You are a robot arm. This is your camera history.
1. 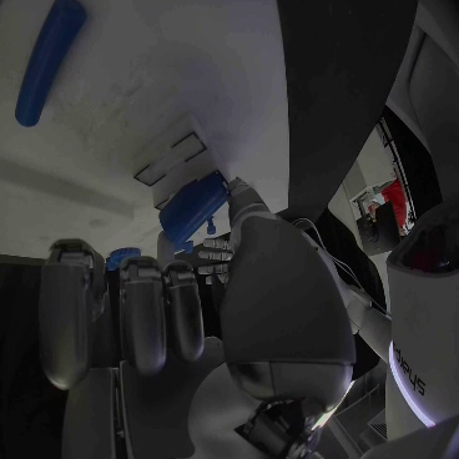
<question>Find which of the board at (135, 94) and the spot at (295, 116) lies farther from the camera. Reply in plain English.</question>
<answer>Between the spot at (295, 116) and the board at (135, 94), the one that lies farther from the camera is the spot at (295, 116).</answer>
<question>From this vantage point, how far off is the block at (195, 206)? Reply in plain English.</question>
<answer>The distance from the camera to the block at (195, 206) is 130 millimeters.</answer>
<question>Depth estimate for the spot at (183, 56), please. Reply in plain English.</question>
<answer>The camera is separated from the spot at (183, 56) by 66 millimeters.</answer>
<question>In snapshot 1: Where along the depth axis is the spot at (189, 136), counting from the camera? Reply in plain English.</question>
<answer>The range from the camera to the spot at (189, 136) is 97 millimeters.</answer>
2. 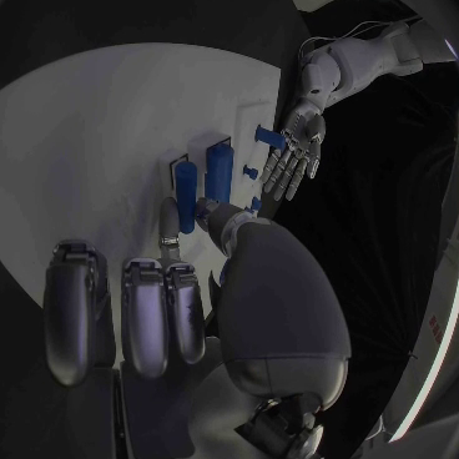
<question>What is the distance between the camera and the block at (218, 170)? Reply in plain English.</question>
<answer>The distance from the camera to the block at (218, 170) is 141 millimeters.</answer>
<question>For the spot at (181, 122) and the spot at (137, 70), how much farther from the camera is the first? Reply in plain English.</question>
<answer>Behind the spot at (137, 70), at a greater camera distance, sits the spot at (181, 122), by 46 millimeters.</answer>
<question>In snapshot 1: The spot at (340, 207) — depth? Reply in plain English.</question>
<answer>The range from the camera to the spot at (340, 207) is 1344 millimeters.</answer>
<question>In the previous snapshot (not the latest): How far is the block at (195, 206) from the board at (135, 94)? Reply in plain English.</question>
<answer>Straight-line distance, the block at (195, 206) to the board at (135, 94): 78 millimeters.</answer>
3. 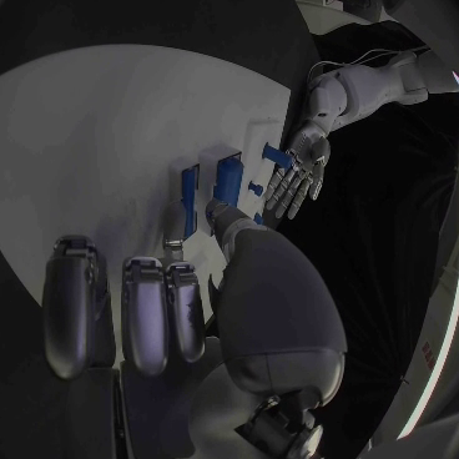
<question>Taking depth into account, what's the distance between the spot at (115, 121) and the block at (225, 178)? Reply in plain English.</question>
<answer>The spot at (115, 121) and the block at (225, 178) sit about 92 millimeters from each other.</answer>
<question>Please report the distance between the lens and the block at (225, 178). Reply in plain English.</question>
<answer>From where the picture was taken, the block at (225, 178) is about 142 millimeters away.</answer>
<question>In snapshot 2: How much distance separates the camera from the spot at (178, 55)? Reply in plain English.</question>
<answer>The spot at (178, 55) is at a depth of 95 millimeters.</answer>
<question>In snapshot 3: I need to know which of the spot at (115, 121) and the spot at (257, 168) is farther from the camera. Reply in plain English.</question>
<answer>Of the spot at (115, 121) and the spot at (257, 168), the one with the larger depth is the spot at (257, 168).</answer>
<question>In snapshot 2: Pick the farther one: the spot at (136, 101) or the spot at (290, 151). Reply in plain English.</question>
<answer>Of the spot at (136, 101) and the spot at (290, 151), the more distant from the viewpoint is the spot at (290, 151).</answer>
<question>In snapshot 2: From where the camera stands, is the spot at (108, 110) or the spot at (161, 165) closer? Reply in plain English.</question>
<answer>Of the spot at (108, 110) and the spot at (161, 165), the one in front from the camera's view is the spot at (108, 110).</answer>
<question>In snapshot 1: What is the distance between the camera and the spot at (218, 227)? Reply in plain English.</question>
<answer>The z-distance from the camera to the spot at (218, 227) is 308 millimeters.</answer>
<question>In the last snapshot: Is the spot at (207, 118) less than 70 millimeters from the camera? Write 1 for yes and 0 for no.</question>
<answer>0</answer>
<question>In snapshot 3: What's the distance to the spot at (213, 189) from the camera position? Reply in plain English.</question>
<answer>The distance from the camera to the spot at (213, 189) comes out to 150 millimeters.</answer>
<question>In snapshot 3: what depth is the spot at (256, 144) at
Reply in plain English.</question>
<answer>The depth of the spot at (256, 144) is 226 millimeters.</answer>
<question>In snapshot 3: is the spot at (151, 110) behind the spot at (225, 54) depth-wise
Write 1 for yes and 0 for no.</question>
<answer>0</answer>
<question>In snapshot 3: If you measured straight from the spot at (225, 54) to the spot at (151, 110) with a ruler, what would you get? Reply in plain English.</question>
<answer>Between the spot at (225, 54) and the spot at (151, 110), the distance is 85 millimeters.</answer>
